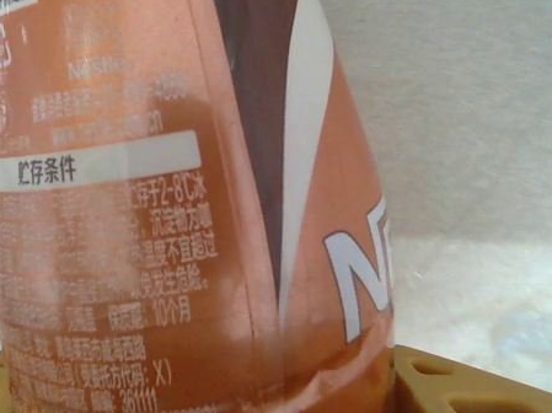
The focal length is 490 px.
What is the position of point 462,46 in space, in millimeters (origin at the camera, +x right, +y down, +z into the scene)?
(39, -34, 105)

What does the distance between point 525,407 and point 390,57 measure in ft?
0.229

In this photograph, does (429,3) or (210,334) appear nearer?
(210,334)

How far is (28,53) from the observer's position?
0.057 metres

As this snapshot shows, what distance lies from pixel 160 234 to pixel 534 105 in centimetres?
9.1

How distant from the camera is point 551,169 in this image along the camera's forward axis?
11.5 centimetres

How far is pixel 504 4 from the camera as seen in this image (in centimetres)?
10.2

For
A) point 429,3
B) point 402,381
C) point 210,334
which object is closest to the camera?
point 210,334

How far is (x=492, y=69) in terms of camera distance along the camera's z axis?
10.7 centimetres

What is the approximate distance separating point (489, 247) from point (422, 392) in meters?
0.060

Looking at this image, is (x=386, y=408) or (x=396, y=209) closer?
(x=386, y=408)

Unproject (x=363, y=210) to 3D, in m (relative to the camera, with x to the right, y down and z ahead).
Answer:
(0.012, 0.001, 0.068)

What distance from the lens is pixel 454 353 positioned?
135mm

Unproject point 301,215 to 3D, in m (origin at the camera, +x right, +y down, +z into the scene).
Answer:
(0.003, 0.001, 0.062)

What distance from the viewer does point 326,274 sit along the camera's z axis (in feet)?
0.208

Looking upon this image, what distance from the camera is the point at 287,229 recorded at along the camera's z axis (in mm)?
61

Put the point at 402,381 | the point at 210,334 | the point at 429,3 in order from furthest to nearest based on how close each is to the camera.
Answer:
the point at 429,3
the point at 402,381
the point at 210,334

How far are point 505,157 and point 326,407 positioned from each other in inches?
3.07

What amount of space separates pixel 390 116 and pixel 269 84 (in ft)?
0.183

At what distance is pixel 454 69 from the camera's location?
107mm

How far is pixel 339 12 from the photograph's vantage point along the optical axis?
10.2 centimetres

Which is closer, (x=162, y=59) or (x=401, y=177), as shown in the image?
(x=162, y=59)
